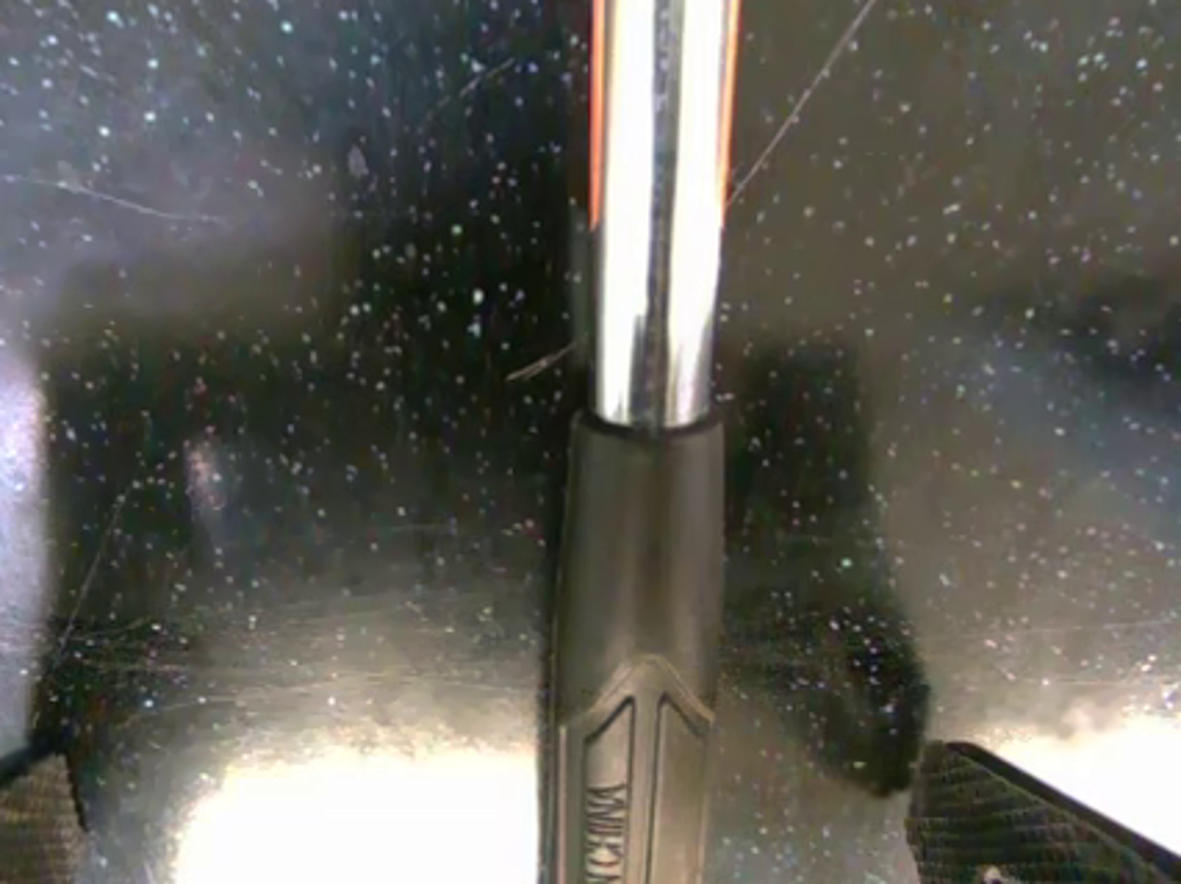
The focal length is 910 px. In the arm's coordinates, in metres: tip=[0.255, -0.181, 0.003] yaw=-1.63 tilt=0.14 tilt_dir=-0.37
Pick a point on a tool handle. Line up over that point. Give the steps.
Tool handle: at (625, 699)
Where the gripper would land: (497, 761)
Offset right in the image: about 0.011 m
Offset up in the image: about 0.015 m
Image right, in the arm's axes = (cos(yaw), sin(yaw)) = (cos(-1.63), sin(-1.63)) = (-0.059, -0.998)
Image up, in the arm's axes = (-sin(yaw), cos(yaw)) = (0.998, -0.059)
Move = offset right * image right + offset up * image up = 0.011 * (-0.059, -0.998) + 0.015 * (0.998, -0.059) = (0.014, -0.012) m
Target = tip + move = (0.255, -0.181) + (0.014, -0.012) = (0.269, -0.193) m
Distance to move = sqrt(0.014^2 + (-0.012)^2) = 0.018 m
Lined up before the move (within 0.02 m)? 0.018 < 0.02, so yes
